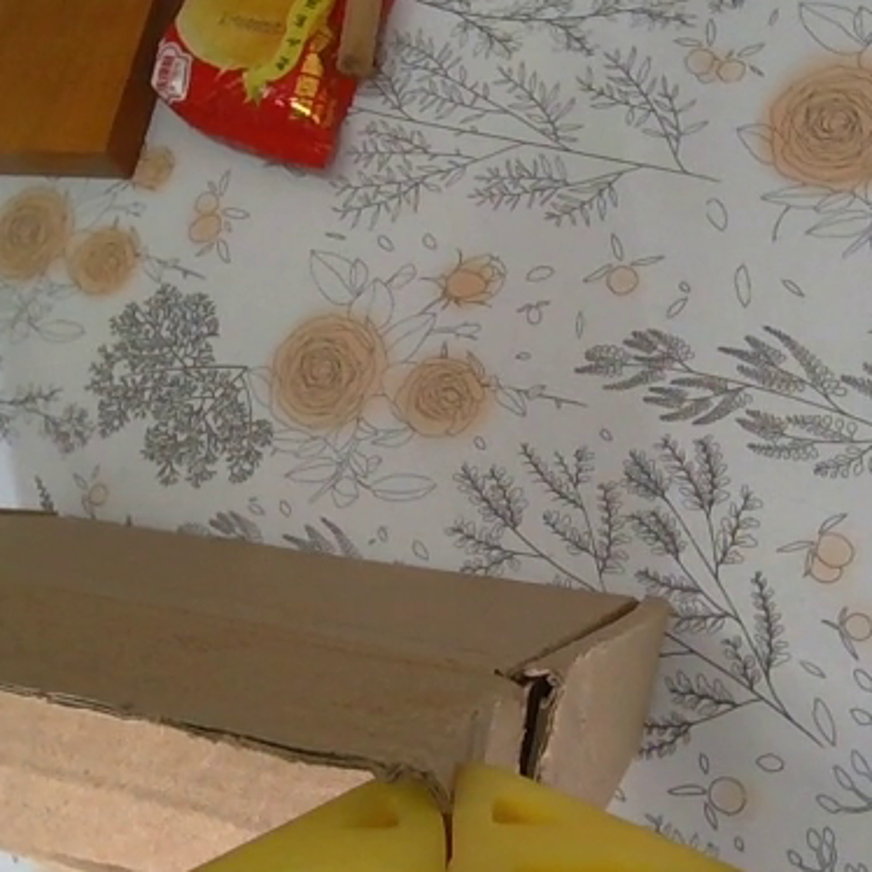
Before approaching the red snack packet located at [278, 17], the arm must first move 54 mm left and 81 mm up.
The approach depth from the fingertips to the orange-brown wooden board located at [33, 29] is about 327 mm.
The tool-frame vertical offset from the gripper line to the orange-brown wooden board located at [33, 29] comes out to 79 mm up.
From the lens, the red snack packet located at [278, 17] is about 315 mm away.
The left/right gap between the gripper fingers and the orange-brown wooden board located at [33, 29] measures 157 mm left.
